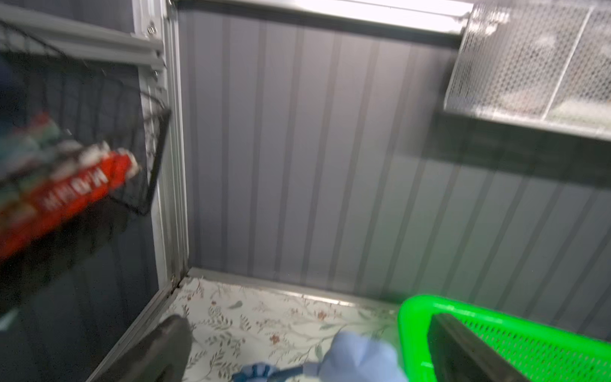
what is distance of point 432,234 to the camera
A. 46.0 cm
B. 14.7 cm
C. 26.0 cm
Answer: A
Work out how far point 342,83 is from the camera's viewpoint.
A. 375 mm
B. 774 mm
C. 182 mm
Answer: A
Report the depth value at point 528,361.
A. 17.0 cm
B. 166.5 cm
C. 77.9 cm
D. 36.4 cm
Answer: D
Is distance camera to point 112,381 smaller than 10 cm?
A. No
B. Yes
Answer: B
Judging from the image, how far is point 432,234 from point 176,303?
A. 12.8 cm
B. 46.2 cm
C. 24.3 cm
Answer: B
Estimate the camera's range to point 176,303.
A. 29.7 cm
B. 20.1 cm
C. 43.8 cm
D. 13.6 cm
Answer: C
